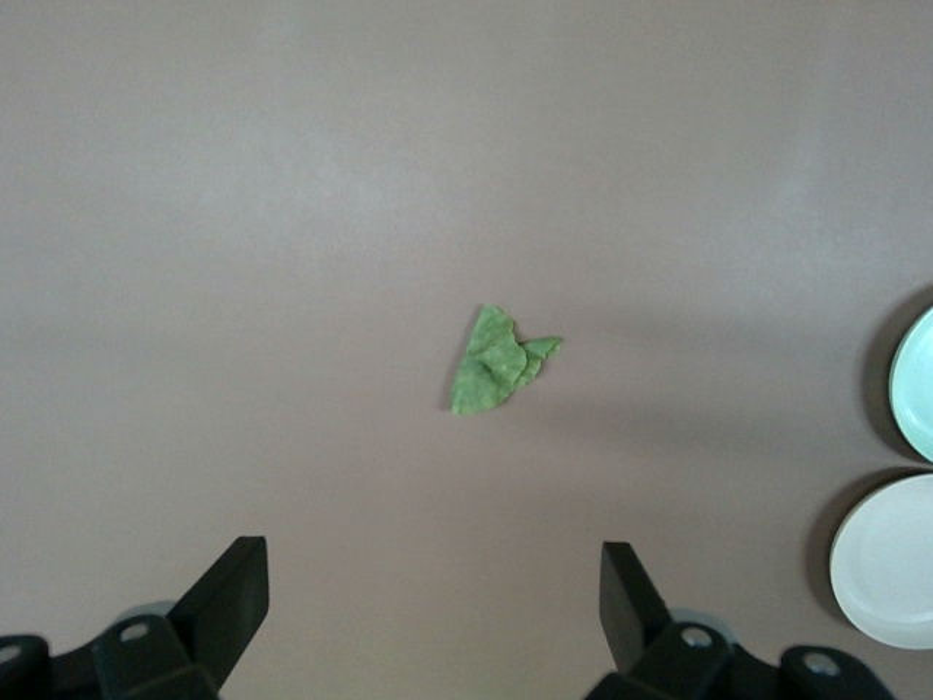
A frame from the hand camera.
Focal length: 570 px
(1) Sideways, where's the lettuce at 496,362 compared to the fingertips?
Solution: For the lettuce at 496,362: 3.5 cm right.
(2) Please estimate how far the lettuce at 496,362 lies ahead of the gripper tips along its pointing axis.
Solution: 40.3 cm along the approach axis.
